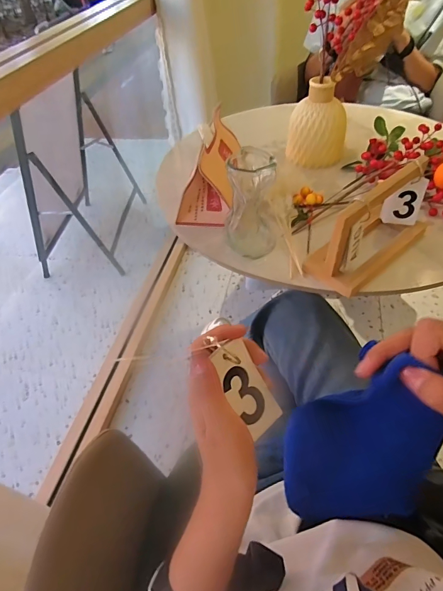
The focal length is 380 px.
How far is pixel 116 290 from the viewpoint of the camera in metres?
1.58

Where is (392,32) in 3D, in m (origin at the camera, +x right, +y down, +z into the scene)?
(0.514, -0.791, 1.129)

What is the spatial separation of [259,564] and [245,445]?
0.427 feet

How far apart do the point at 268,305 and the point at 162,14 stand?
1078 millimetres

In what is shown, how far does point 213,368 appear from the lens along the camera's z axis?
0.27 metres

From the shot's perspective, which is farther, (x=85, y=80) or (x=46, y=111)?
(x=85, y=80)

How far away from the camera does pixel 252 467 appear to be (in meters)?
0.26

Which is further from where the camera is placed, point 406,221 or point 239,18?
point 239,18

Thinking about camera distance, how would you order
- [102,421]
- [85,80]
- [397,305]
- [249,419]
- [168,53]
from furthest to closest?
[85,80] → [397,305] → [168,53] → [102,421] → [249,419]

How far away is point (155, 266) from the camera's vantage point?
1591mm

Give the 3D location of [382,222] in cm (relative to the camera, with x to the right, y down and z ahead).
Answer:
(26.4, -11.9, 61.6)

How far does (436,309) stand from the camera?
1385 mm

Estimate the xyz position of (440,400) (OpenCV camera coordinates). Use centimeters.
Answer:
(13.7, 6.5, 23.4)

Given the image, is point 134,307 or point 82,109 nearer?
point 134,307

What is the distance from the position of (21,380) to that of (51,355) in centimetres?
12.4

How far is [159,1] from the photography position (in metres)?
1.16

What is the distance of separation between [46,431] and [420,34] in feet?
5.57

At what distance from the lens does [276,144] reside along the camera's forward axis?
846 millimetres

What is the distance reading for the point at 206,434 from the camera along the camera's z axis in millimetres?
257

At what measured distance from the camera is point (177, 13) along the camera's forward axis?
1186mm

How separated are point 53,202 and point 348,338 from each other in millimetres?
1440

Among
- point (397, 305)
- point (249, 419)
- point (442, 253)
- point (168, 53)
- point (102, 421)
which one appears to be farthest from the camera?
point (397, 305)

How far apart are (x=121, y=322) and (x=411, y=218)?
1129 millimetres
